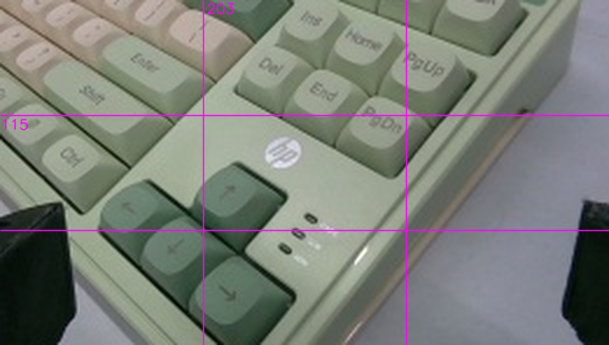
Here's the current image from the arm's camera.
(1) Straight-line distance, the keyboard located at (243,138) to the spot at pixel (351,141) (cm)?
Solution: That's roughly 3.1 cm.
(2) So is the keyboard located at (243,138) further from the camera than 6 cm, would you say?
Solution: Yes.
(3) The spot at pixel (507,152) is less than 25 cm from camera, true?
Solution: Yes.
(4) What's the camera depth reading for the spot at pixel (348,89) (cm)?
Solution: Close to 13.6 cm.
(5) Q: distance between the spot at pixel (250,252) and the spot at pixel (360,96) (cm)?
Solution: My estimate is 5.0 cm.
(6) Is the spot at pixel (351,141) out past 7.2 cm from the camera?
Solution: Yes.
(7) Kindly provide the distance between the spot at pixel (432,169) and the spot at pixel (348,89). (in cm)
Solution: Best guess: 3.0 cm.
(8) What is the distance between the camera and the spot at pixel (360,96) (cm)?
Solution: Close to 13.7 cm.
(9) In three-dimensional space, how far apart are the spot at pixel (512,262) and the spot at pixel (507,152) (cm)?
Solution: Around 3.6 cm, point to point.
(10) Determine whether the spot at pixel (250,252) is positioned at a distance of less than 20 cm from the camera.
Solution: Yes.
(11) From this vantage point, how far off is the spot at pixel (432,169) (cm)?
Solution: Roughly 12.8 cm from the viewpoint.
